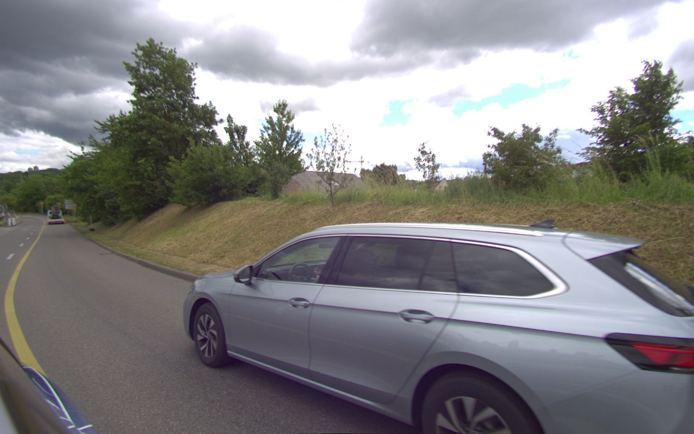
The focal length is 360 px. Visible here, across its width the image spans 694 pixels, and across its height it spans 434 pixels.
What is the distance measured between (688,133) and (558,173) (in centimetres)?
337

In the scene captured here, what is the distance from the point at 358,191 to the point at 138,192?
20458 millimetres

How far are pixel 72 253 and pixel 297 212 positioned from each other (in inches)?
492

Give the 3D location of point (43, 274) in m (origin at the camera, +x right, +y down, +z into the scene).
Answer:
(-8.65, 1.66, 10.48)

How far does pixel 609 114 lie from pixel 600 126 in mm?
647

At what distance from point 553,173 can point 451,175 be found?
2283 mm

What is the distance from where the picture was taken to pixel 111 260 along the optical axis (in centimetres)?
1411

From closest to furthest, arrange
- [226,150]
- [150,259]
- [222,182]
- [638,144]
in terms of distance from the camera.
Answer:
1. [638,144]
2. [150,259]
3. [222,182]
4. [226,150]

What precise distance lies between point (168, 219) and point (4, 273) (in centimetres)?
1334

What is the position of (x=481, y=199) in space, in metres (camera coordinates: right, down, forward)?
(3.30, -0.38, 8.48)

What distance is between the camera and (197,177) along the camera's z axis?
68.4 ft

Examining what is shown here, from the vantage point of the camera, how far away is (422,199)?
9948mm

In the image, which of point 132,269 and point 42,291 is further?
point 132,269

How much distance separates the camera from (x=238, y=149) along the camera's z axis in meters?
26.9

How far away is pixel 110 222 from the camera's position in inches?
1368

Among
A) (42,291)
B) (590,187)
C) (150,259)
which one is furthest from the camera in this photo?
(150,259)

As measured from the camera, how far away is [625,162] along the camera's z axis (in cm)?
856

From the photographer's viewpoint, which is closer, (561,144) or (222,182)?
(561,144)

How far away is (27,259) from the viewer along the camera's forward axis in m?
14.8

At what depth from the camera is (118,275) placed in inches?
406

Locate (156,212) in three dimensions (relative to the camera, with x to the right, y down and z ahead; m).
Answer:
(-13.72, -0.21, 26.79)

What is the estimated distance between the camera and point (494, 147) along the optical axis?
932 cm
